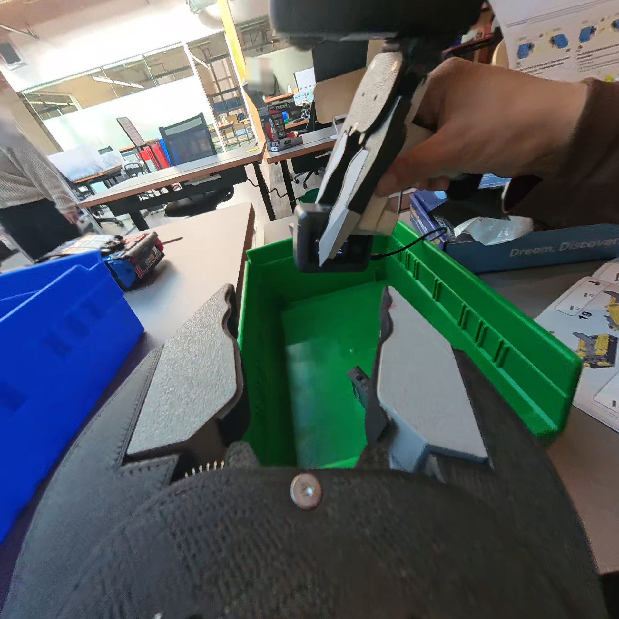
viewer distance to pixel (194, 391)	7 centimeters
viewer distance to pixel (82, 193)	374 centimeters
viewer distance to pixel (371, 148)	18 centimeters
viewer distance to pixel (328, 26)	15 centimeters
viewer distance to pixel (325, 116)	163 centimeters
